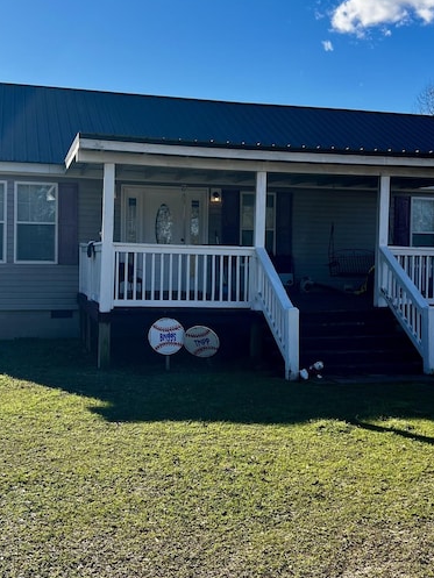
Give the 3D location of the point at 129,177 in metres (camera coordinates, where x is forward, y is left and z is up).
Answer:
(12.08, 1.69, 2.18)

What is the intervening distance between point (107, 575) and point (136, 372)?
562 cm

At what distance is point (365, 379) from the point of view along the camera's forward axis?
8.30 metres

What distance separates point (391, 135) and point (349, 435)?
10.8 metres

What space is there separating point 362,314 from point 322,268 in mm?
4083

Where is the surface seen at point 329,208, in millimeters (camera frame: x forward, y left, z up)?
(13637, -2507, 1785)

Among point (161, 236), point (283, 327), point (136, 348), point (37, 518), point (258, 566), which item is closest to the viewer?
point (258, 566)

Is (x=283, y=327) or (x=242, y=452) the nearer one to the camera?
(x=242, y=452)

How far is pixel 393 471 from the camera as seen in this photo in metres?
4.89

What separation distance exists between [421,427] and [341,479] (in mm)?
1838

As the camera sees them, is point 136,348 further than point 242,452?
Yes

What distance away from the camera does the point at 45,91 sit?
47.6 ft

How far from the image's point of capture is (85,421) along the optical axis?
247 inches

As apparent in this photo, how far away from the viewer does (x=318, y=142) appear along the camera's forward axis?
45.1 feet

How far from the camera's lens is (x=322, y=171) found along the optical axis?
962 centimetres

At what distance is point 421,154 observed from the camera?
379 inches

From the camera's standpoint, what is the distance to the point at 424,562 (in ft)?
11.2

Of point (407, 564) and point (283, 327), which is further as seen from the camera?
point (283, 327)

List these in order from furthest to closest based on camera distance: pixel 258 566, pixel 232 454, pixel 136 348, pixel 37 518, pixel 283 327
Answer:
pixel 136 348, pixel 283 327, pixel 232 454, pixel 37 518, pixel 258 566

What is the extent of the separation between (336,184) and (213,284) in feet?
13.6

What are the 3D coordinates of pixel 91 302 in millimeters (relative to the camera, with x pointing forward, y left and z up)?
(10088, 2025, -221)

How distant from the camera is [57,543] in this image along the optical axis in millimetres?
3610

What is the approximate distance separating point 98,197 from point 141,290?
11.0 feet
